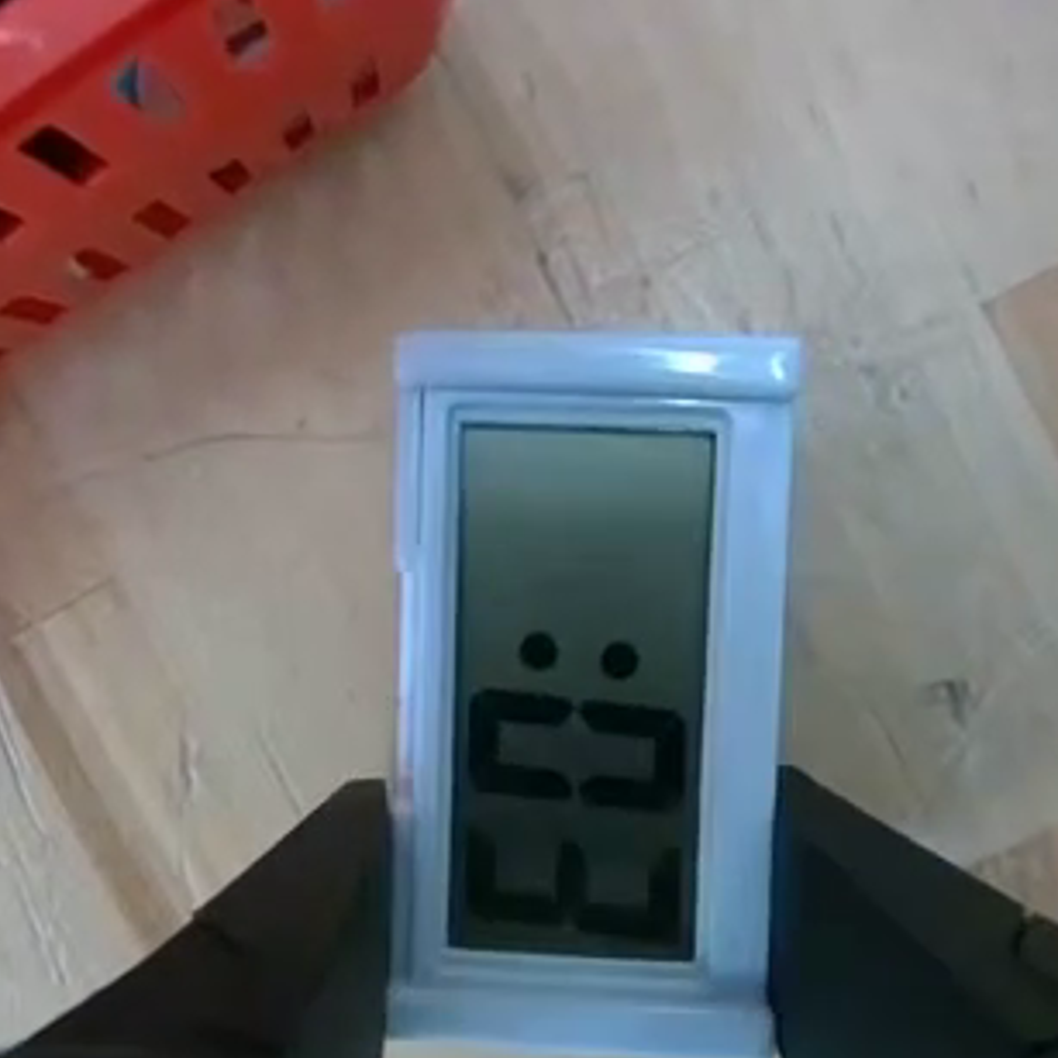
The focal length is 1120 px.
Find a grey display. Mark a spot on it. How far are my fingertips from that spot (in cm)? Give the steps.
Where the fingertips would meet: at (582, 819), depth ≈ 11.0 cm
Grey display: at (587, 504), depth ≈ 8.4 cm
Ahead = object depth − fingertip depth = 8.4 − 11.0 = -2.6 cm
Right of the fingertips ≈ -0.2 cm
Down from the fingertips ≈ -2.8 cm
Distance = √(ahead² + right² + down²) = √((-2.6)² + (-0.2)² + (-2.8)²) = 3.8 cm
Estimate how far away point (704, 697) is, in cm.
8.4
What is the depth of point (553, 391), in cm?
8.3
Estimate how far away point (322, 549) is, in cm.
14.3
